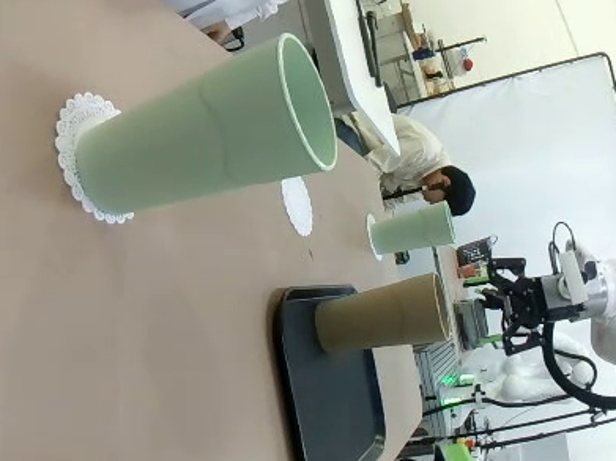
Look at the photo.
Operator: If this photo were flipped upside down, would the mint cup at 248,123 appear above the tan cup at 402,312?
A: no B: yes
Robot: A: no
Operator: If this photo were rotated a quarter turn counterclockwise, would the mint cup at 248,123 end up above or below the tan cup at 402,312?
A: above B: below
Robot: B: below
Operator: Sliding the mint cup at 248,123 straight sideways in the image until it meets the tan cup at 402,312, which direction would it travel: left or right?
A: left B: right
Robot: B: right
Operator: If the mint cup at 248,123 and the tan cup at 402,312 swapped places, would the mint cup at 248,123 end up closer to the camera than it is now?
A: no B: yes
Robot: A: no
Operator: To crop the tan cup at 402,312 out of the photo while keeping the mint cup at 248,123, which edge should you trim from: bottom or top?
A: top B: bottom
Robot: B: bottom
